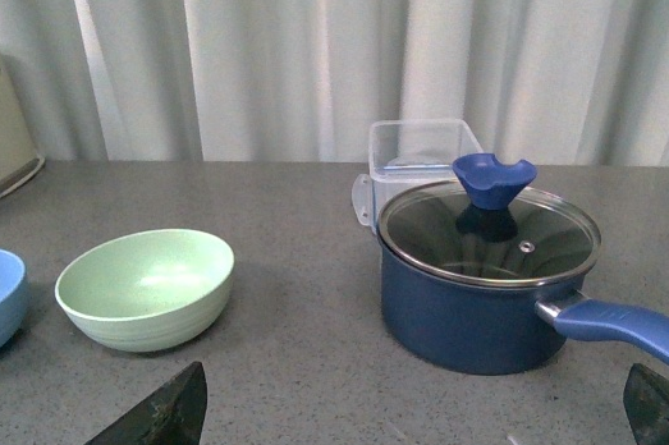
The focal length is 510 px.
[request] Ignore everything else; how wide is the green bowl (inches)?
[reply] 5.1 in
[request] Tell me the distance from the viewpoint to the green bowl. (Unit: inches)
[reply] 18.1 in
